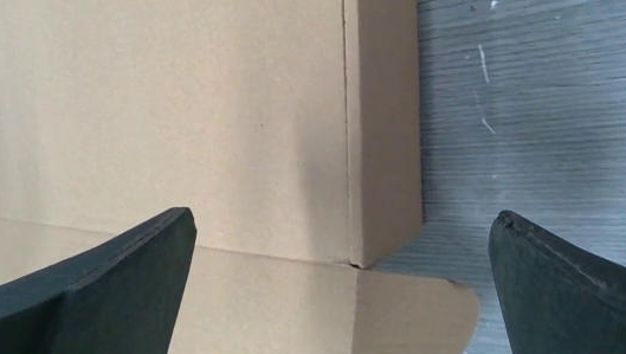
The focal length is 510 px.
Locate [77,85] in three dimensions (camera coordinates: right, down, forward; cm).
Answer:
(-11.9, -4.6, 26.6)

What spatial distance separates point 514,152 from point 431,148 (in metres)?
0.037

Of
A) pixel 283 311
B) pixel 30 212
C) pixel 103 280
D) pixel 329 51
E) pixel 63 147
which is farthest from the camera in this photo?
pixel 30 212

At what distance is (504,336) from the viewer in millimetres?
227

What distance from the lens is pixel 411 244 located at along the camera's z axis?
0.808ft

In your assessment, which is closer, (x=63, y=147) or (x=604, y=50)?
(x=604, y=50)

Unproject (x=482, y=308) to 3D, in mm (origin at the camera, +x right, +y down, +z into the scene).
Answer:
(78, 60, 231)

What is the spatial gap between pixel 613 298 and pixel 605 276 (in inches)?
0.45

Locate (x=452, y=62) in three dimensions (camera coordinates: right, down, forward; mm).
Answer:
(62, -51, 222)

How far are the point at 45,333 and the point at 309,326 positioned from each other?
12.8 centimetres

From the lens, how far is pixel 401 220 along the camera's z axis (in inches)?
8.57

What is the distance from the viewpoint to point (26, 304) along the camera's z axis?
82 millimetres

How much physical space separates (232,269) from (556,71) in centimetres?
15.7

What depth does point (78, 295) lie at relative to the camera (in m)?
0.089

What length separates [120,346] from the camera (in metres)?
0.105

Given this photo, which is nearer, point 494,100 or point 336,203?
point 336,203

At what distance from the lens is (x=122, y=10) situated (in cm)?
24.0

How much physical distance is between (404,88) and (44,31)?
0.194 m

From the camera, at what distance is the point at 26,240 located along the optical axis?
1.004 ft

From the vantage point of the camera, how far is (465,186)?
22.7 centimetres

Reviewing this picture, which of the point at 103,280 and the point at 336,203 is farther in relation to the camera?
the point at 336,203

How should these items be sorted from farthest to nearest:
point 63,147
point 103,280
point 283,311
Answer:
point 63,147, point 283,311, point 103,280

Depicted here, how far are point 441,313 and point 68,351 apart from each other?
144 millimetres
